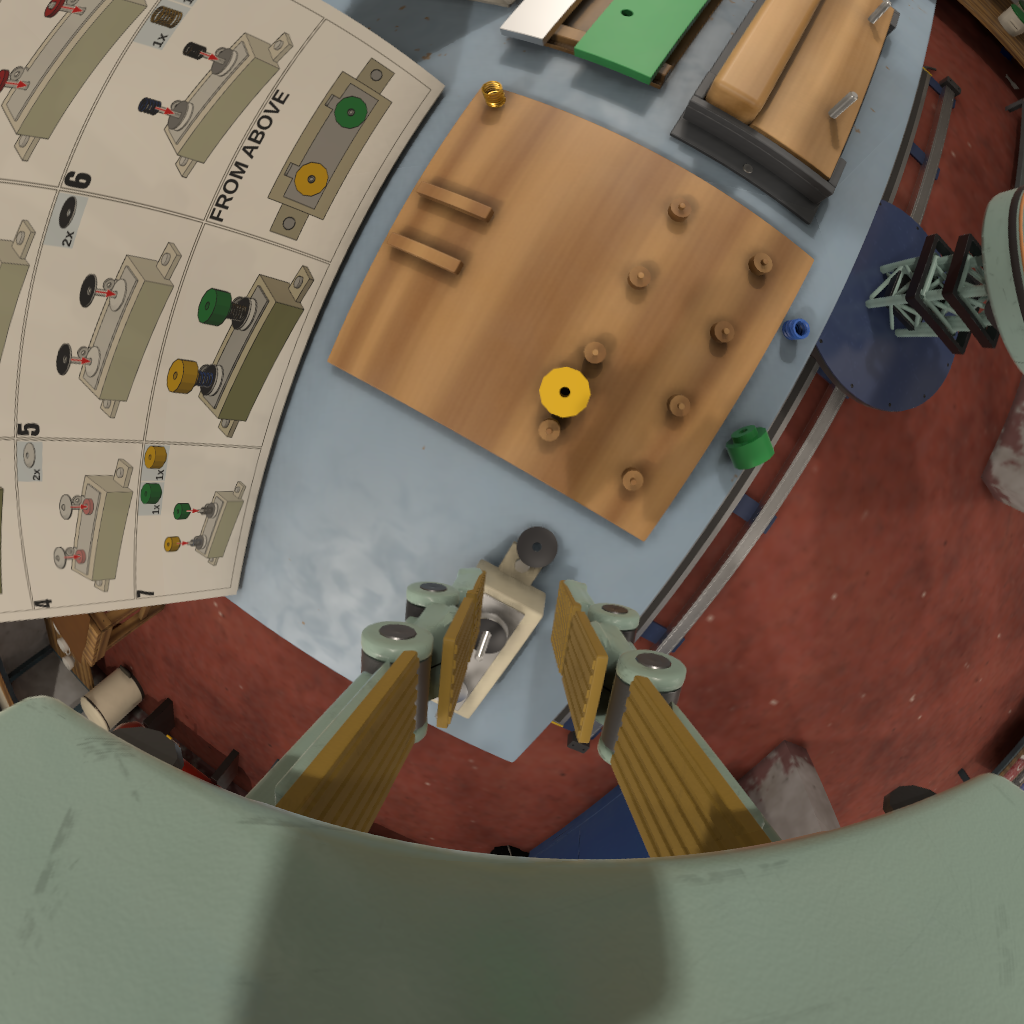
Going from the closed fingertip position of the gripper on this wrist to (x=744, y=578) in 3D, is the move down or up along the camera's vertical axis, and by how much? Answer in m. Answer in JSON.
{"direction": "down", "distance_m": 0.141}

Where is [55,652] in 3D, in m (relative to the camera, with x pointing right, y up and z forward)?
(-2.921, -0.899, 1.675)

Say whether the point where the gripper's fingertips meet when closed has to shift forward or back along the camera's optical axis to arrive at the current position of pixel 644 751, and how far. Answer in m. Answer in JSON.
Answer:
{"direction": "back", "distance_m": 0.099}

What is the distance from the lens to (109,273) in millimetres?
136

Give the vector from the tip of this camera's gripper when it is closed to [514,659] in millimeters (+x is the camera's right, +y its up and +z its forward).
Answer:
(-1, -59, 121)

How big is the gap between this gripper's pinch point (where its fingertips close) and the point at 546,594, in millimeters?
102

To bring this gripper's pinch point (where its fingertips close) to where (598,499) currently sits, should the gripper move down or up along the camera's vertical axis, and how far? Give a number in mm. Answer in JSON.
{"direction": "up", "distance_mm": 56}

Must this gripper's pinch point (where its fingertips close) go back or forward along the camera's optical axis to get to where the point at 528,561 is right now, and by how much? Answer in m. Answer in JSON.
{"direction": "forward", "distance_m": 0.084}

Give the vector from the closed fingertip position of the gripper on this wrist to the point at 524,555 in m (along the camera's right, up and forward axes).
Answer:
(0.005, 0.022, 0.085)

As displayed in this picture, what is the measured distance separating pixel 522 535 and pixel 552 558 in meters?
0.024

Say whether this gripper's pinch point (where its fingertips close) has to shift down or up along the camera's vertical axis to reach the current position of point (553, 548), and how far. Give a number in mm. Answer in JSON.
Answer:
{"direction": "up", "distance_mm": 26}

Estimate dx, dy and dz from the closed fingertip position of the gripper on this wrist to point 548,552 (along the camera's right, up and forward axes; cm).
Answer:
(2.0, 2.3, 8.6)

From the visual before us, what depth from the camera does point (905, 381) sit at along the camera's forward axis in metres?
0.684

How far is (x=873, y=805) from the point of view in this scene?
1413 mm

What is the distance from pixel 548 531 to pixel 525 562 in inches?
0.95

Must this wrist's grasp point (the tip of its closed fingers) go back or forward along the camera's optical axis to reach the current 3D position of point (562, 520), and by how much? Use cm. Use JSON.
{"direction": "forward", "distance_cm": 8.3}

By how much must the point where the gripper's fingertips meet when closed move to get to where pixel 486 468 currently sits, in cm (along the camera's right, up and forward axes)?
(-1.9, 7.6, 7.9)

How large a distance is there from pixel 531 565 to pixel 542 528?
0.079 ft

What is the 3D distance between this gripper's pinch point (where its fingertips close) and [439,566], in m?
0.118

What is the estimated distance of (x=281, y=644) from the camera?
1.475 m
